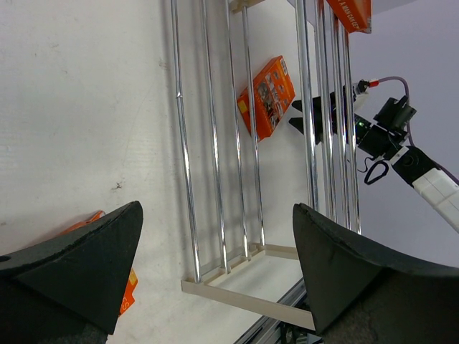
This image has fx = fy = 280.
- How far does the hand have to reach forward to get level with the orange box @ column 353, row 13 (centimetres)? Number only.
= 27.9
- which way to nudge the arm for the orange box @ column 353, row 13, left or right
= right
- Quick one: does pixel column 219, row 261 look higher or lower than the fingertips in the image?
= lower
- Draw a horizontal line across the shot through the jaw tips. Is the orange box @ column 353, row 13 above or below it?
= above
